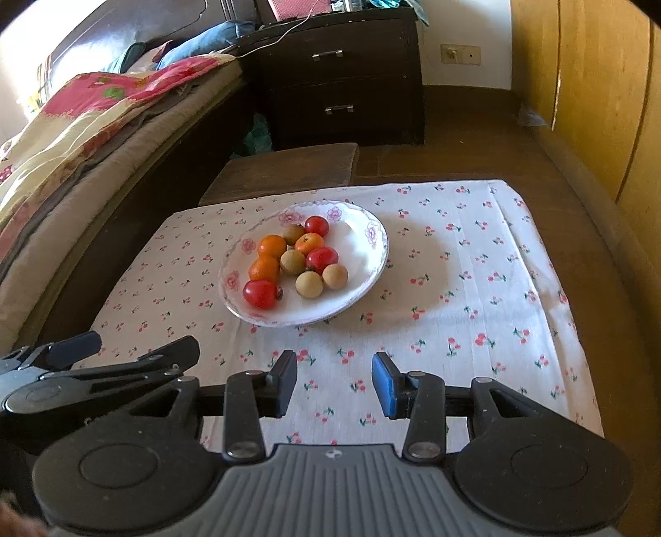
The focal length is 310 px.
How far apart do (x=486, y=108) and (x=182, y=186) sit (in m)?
1.25

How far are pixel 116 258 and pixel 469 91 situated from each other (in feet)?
4.56

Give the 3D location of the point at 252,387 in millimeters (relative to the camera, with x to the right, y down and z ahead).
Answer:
(-24, 30, 86)

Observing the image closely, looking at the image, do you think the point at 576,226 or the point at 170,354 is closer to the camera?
the point at 170,354

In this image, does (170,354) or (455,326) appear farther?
(455,326)

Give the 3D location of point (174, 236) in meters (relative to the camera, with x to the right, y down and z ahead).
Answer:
(-0.263, -0.084, 0.455)

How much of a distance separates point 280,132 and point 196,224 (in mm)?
678

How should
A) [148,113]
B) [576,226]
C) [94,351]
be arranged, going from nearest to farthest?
[94,351]
[148,113]
[576,226]

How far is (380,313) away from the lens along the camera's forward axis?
11.29 inches

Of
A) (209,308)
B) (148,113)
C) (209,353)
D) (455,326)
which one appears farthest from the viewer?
(148,113)

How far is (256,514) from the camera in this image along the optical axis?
39 mm

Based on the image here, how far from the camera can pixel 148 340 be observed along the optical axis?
31.6cm

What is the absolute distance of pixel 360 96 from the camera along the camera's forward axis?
84.8 centimetres

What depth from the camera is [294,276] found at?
1.076 feet

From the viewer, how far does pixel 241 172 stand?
21.39 inches

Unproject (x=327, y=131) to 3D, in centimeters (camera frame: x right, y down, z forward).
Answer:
(-2.3, -53.3, 96.2)

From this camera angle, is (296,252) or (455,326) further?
(296,252)

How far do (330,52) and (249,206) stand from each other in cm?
65.8

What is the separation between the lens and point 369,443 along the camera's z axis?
21.4cm

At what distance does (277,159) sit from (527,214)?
44.2 centimetres

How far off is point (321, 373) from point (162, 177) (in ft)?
1.72

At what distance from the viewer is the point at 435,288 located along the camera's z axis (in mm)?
293

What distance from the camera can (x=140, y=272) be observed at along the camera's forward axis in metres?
0.41
